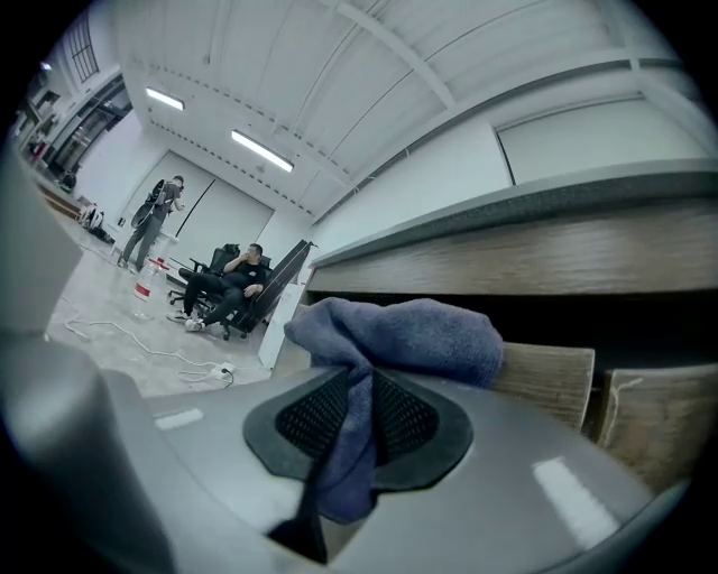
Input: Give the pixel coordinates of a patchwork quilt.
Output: I can't find the patchwork quilt in this picture.
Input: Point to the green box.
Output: I can't tell, because I don't see any green box.
